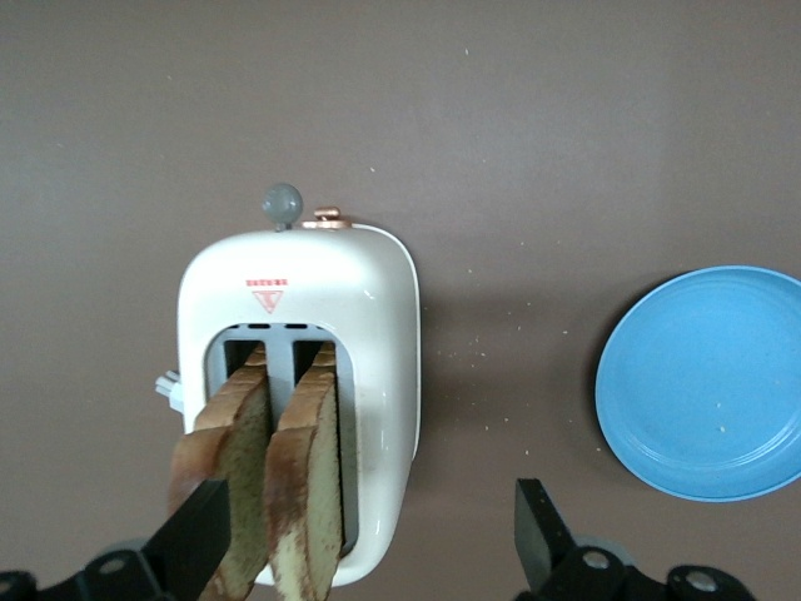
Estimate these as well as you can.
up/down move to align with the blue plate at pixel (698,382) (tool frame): down: 0.023 m
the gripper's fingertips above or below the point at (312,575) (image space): above
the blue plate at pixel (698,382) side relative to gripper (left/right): right
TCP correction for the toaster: left: 0.052 m; up: 0.063 m
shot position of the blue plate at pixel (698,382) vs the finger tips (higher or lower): higher
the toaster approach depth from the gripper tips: 0.109 m
